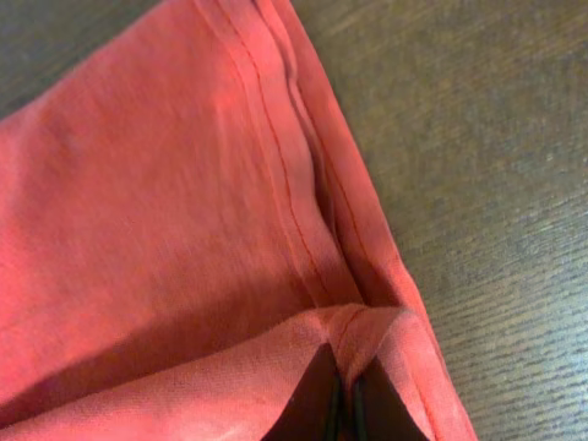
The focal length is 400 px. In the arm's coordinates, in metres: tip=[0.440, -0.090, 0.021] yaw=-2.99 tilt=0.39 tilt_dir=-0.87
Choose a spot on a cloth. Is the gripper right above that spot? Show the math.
Cloth: at (178, 252)
Going straight down, the gripper lands at: (353, 343)
Offset right in the picture ≈ -0.062 m
Offset up in the picture ≈ 0.020 m
Picture right, in the arm's axes = (cos(yaw), sin(yaw)) = (cos(-2.99), sin(-2.99)) = (-0.989, -0.151)
Picture up, in the arm's axes = (-sin(yaw), cos(yaw)) = (0.151, -0.989)
Move = offset right × picture right + offset up × picture up = -0.062 × (-0.989, -0.151) + 0.020 × (0.151, -0.989) = (0.064, -0.010) m
New position = tip + move = (0.440, -0.090) + (0.064, -0.010) = (0.504, -0.100) m
Distance to move = √(0.064² + (-0.010)²) = 0.065 m
Lined up (within 0.02 m)? 0.065 ≥ 0.02, so no
